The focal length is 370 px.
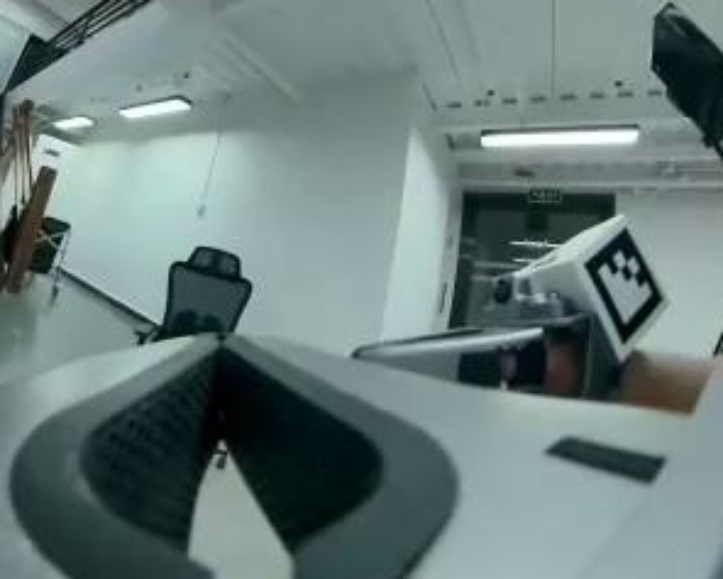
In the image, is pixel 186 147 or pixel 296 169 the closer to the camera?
pixel 296 169

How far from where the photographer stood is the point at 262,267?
295.8 cm

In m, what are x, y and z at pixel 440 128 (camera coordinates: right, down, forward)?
(0.780, -1.383, 3.245)

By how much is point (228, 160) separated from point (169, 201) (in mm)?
871

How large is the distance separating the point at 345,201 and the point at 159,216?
2157mm

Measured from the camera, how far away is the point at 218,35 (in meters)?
1.93

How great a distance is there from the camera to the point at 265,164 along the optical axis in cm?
303.7

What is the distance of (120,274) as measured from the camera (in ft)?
12.07

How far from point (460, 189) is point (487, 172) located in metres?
0.40

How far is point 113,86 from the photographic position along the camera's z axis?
317.4 cm

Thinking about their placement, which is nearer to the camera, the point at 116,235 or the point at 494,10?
the point at 494,10

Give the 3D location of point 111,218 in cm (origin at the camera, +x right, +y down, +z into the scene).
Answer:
(-306.3, -72.2, 385.8)

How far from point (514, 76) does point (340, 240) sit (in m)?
1.83

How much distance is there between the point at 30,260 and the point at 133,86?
229.7 centimetres

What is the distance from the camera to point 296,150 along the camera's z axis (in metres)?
2.93

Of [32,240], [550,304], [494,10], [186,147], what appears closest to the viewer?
[550,304]

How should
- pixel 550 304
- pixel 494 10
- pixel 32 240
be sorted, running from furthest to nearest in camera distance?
1. pixel 32 240
2. pixel 494 10
3. pixel 550 304

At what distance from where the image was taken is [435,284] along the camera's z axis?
3792mm

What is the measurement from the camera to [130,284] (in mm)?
3611

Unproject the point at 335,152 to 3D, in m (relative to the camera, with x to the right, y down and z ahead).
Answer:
(-0.162, -1.045, 2.790)

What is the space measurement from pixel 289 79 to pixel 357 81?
0.58 m

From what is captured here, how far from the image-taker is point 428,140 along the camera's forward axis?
3.13 meters

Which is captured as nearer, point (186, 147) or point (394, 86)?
point (394, 86)
